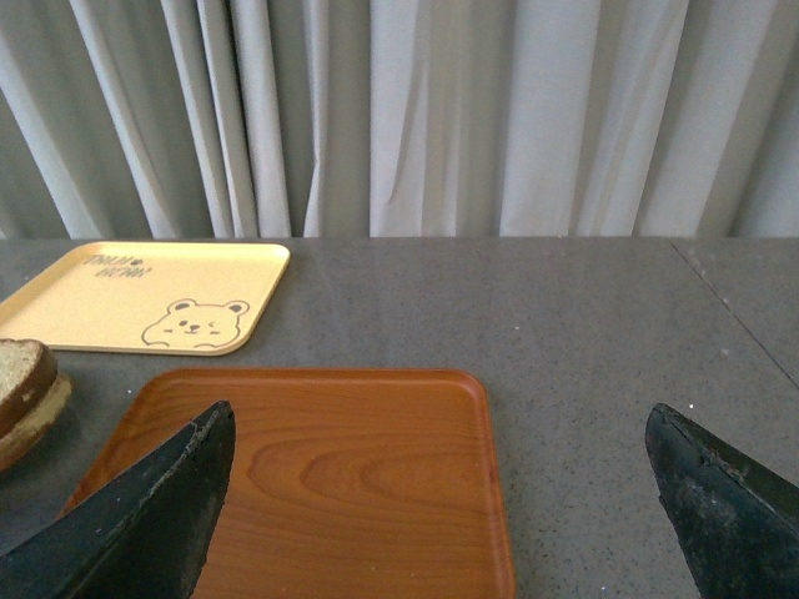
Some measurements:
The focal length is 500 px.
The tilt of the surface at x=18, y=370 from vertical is 82 deg.
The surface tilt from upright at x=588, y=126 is 2 deg.
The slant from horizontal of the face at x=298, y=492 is 1 deg.
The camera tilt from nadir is 57 deg.
